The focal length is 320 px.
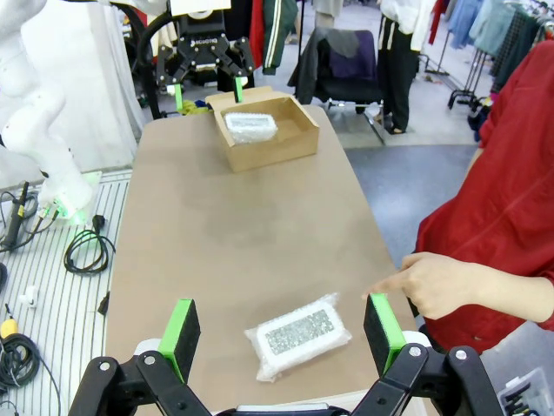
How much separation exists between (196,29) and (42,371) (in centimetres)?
82.8

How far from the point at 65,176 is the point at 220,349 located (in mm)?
687

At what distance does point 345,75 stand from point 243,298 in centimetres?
214.9

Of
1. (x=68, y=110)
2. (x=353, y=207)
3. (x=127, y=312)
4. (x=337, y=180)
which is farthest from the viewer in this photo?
(x=68, y=110)

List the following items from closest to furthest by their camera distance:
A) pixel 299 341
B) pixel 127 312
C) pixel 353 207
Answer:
pixel 299 341
pixel 127 312
pixel 353 207

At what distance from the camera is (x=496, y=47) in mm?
2050

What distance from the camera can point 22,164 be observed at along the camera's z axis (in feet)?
5.402

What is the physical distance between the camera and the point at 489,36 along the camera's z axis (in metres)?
1.991

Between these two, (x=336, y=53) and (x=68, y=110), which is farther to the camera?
(x=336, y=53)

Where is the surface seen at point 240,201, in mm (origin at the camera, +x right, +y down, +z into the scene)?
(-87, -16, 749)

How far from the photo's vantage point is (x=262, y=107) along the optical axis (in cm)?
91.5

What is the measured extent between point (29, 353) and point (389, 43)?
2687 millimetres

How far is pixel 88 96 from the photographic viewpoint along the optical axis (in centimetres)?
157.5

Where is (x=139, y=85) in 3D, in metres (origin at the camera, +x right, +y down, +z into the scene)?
(-1.219, -1.092, 2.494)

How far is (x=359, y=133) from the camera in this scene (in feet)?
8.167

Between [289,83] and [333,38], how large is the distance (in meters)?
0.534

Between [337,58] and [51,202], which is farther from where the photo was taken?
[337,58]

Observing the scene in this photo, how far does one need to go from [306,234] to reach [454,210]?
332 millimetres

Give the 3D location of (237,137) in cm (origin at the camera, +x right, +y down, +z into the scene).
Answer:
(-10.5, -19.2, 83.7)

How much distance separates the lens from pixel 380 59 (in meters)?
2.258

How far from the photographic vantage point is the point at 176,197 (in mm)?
755

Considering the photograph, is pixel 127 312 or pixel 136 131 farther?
pixel 136 131

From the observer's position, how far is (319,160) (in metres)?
0.852
